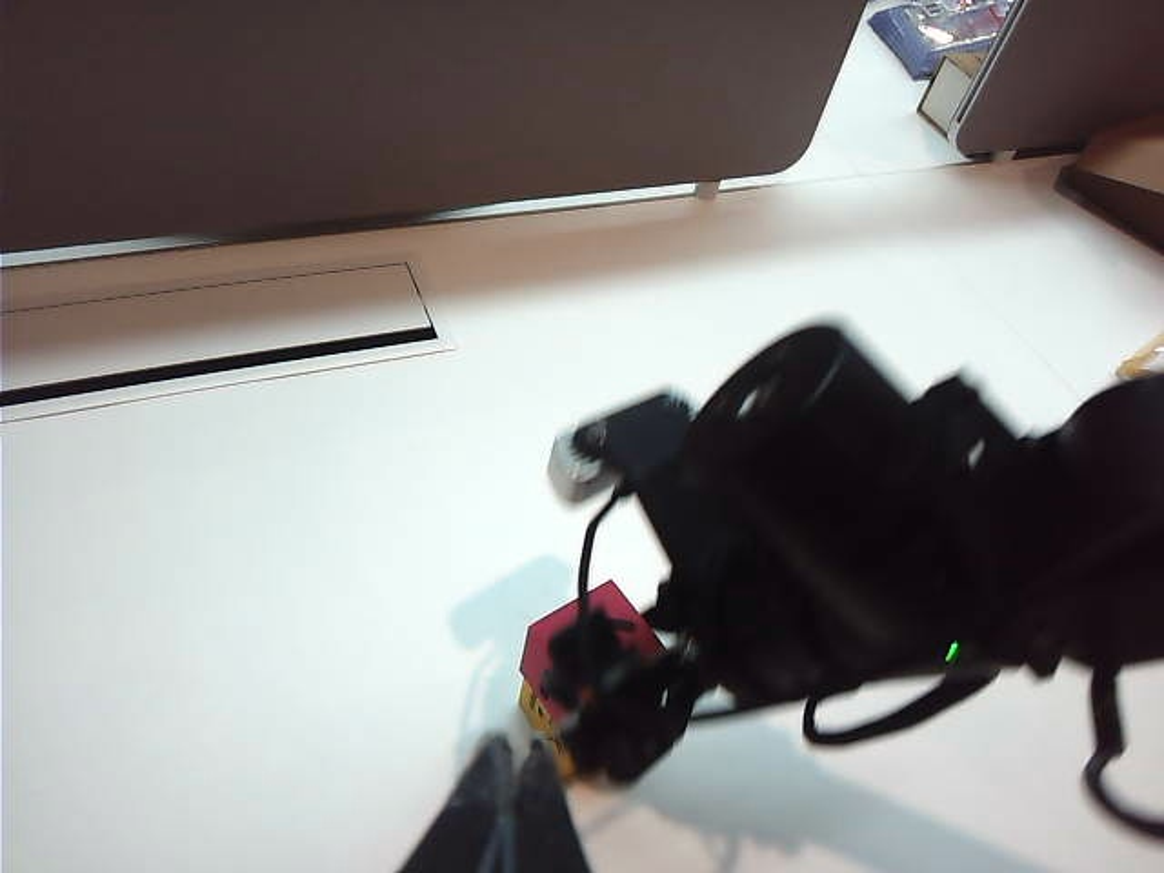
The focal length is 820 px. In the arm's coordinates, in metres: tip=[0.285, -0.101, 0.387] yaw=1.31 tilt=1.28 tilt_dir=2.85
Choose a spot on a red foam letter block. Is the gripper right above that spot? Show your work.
Red foam letter block: pixel (553, 639)
Going straight down, the gripper lands: below the image
Error right in the image ~ 0.017 m
Error up in the image ~ 0.158 m
Image right, in the arm's axes = (cos(yaw), sin(yaw)) = (cos(1.31), sin(1.31)) = (0.258, 0.966)
Image up, in the arm's axes = (-sin(yaw), cos(yaw)) = (-0.966, 0.258)
Move = error right * image right + error up * image up = 0.017 * (0.258, 0.966) + 0.158 * (-0.966, 0.258) = (-0.148, 0.057) m
Target = tip + move = (0.285, -0.101) + (-0.148, 0.057) = (0.137, -0.044) m
Distance to move = sqrt((-0.148)**2 + 0.057**2) = 0.159 m
Lined up (within 0.02 m)? 0.159 >= 0.02, so no
